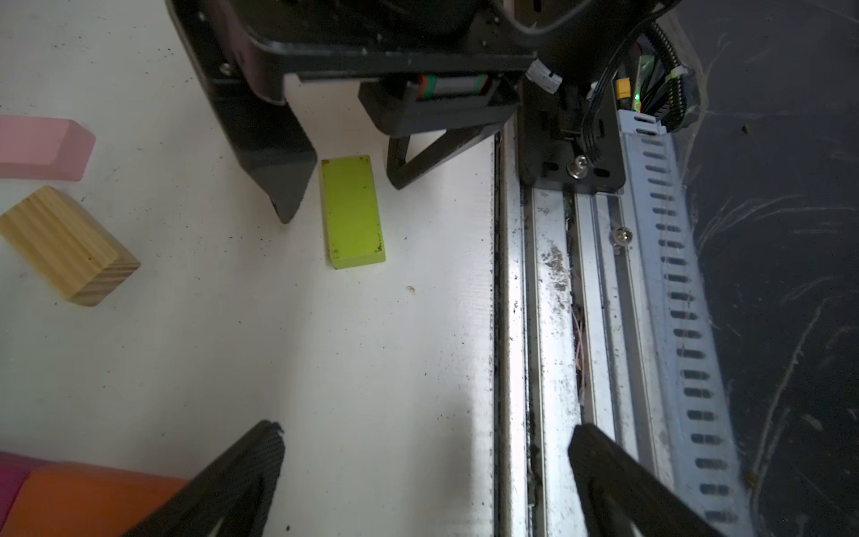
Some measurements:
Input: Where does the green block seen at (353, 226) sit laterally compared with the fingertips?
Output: About 4.1 centimeters left.
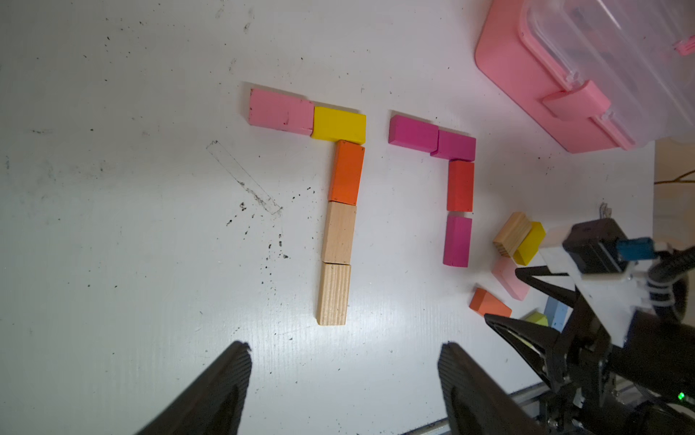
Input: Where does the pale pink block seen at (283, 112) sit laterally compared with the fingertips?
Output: About 6.0 centimeters left.
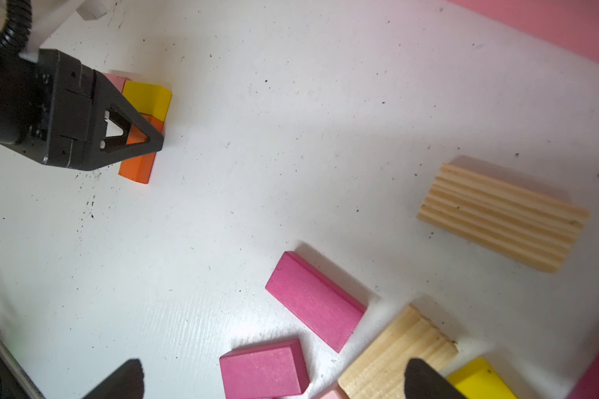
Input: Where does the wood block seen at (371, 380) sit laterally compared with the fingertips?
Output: About 5.6 centimeters right.
